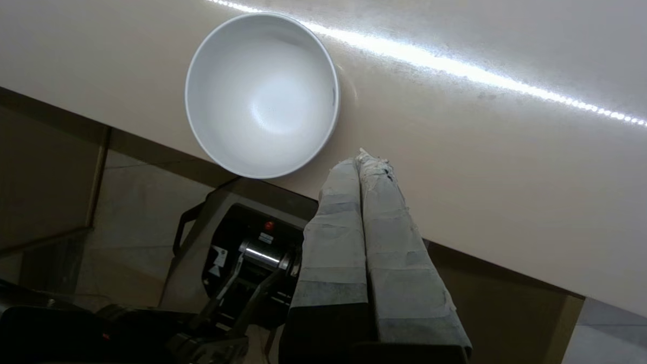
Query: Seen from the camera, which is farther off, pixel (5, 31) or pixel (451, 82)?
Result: Pixel (5, 31)
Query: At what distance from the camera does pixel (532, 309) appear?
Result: 37.4 centimeters
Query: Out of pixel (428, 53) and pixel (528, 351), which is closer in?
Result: Pixel (428, 53)
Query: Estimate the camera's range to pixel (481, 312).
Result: 51.5 centimeters
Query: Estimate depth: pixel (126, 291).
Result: 152.8 centimeters
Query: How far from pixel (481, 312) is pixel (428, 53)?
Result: 41.3 centimeters
